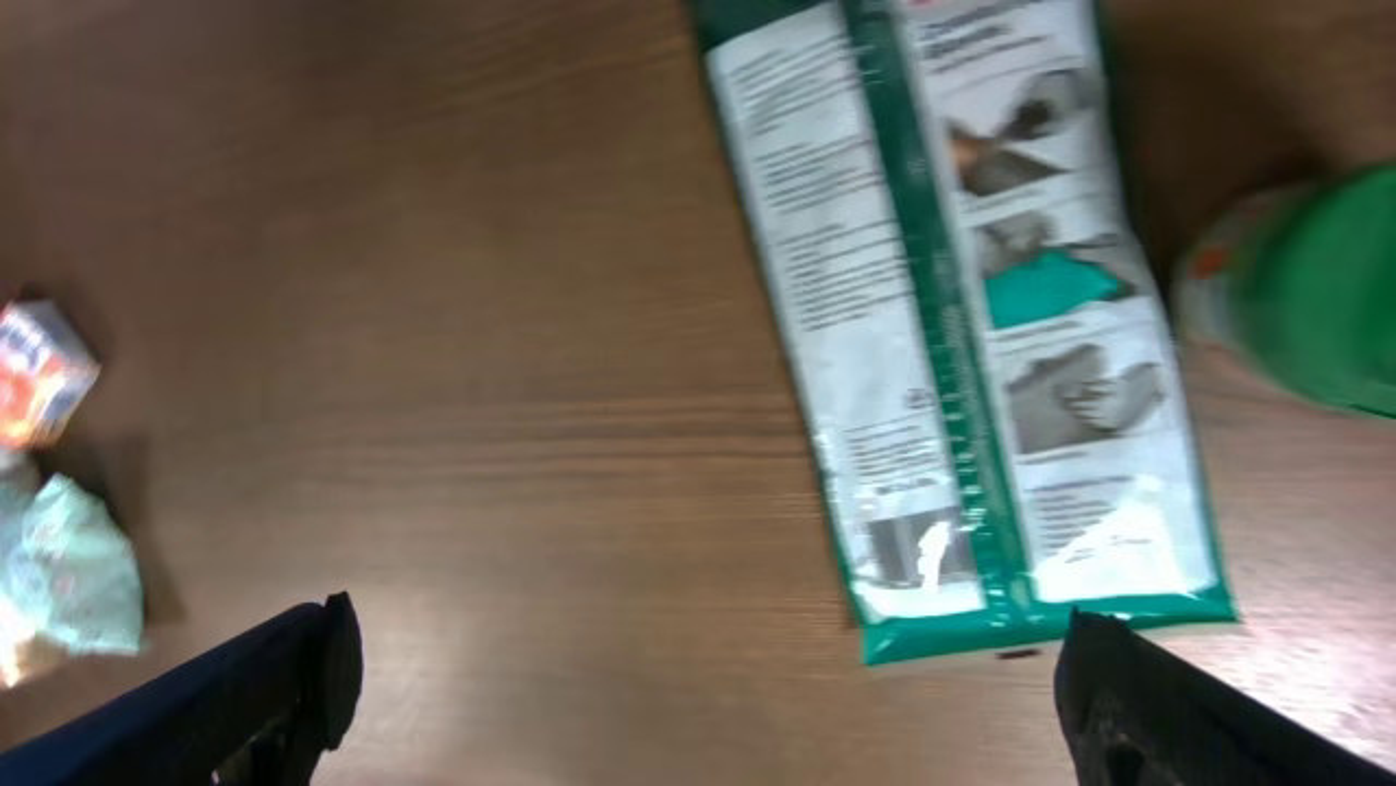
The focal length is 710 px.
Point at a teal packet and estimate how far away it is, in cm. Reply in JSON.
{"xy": [912, 110], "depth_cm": 26.5}
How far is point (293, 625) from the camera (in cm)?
8.5
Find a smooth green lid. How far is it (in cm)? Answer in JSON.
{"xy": [1316, 280], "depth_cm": 17.9}
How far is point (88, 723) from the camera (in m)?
0.063
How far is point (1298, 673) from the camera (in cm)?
26.5
